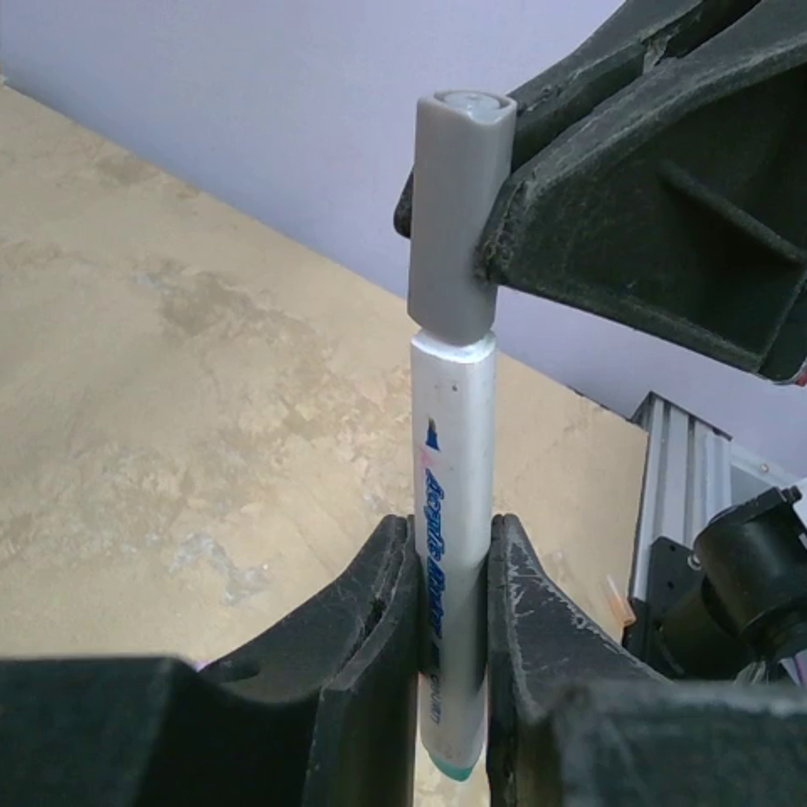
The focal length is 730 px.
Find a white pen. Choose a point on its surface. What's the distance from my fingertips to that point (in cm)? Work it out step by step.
Where the fingertips would meet: pixel (460, 528), depth ≈ 14.8 cm
White pen: pixel (463, 118), depth ≈ 8.5 cm
Ahead = object depth − fingertip depth = 8.5 − 14.8 = -6.3 cm
Right of the fingertips ≈ 0.3 cm
Down from the fingertips ≈ -5.8 cm
Straight-line distance = √(ahead² + right² + down²) = √((-6.3)² + 0.3² + (-5.8)²) = 8.6 cm
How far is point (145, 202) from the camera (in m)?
0.638
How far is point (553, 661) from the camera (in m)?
0.076
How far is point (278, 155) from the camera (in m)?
0.691
